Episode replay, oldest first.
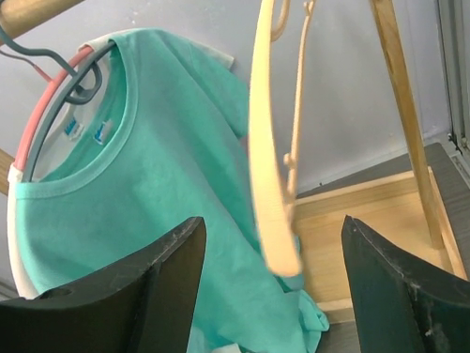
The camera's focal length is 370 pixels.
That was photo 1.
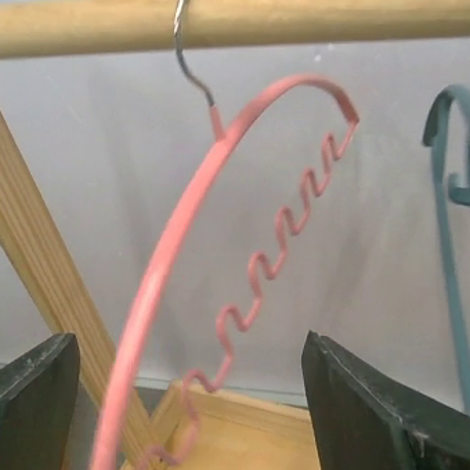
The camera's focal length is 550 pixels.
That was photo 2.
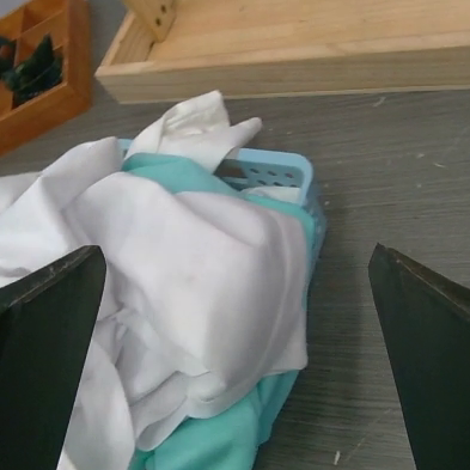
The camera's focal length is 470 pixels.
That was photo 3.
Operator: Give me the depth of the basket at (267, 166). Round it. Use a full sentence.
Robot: The distance from the camera to the basket at (267, 166) is 35 cm.
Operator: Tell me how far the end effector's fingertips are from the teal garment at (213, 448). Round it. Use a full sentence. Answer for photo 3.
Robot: Measured from the fingertips, the teal garment at (213, 448) is 13 cm away.
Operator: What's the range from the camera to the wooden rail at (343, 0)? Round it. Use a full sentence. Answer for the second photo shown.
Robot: Looking through the camera, the wooden rail at (343, 0) is about 21 cm away.
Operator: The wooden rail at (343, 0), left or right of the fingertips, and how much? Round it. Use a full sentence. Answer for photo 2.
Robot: Measured sideways from the fingers, the position of the wooden rail at (343, 0) is 6 cm right.
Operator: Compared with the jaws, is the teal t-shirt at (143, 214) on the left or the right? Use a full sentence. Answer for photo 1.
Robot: To grasp the teal t-shirt at (143, 214), the jaws have to slide left.
